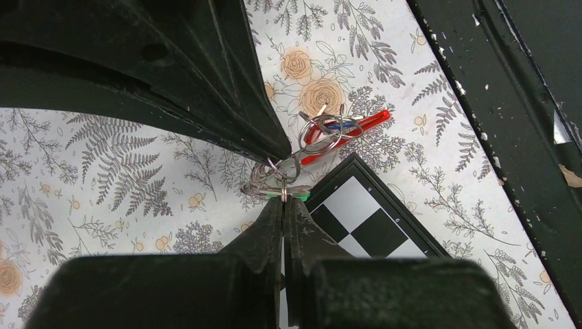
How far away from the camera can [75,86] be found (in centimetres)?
8.1

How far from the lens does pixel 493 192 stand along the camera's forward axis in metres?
0.260

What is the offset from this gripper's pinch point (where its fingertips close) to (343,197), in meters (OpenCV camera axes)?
(0.047, 0.007, 0.111)

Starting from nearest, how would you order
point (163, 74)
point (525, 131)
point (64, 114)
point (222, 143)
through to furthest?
point (163, 74) → point (222, 143) → point (525, 131) → point (64, 114)

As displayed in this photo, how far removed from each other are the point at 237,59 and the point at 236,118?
0.111 feet

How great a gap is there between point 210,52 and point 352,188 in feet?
0.593

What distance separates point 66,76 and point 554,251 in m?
0.350

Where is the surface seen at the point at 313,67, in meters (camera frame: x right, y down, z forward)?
(0.021, -0.096, 0.282)

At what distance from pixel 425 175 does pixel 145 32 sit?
0.255 metres

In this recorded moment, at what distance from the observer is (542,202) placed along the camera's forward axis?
0.832 feet

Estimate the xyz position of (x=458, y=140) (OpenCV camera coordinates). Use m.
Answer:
(0.149, -0.024, 0.264)

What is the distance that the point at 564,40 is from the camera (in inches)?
9.67

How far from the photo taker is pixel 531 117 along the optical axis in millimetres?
253

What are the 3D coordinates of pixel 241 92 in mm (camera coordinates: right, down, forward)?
(-21, -32, 125)

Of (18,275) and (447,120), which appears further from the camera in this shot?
(18,275)

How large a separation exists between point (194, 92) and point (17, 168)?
370mm

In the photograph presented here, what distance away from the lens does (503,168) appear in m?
0.258

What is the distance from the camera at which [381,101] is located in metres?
0.273

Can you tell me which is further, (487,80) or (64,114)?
(64,114)

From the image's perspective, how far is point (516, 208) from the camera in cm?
25.8

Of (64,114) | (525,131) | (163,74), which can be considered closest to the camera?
(163,74)

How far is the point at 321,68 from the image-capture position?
0.922ft

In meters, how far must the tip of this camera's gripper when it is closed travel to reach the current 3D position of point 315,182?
0.137

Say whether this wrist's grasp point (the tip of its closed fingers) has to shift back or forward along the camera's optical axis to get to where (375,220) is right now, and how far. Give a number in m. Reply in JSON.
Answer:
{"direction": "forward", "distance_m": 0.107}

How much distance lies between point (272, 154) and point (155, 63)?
0.067 metres

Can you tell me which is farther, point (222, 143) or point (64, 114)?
point (64, 114)

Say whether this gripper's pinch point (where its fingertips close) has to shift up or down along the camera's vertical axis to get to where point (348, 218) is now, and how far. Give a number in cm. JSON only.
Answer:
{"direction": "down", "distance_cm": 2.6}
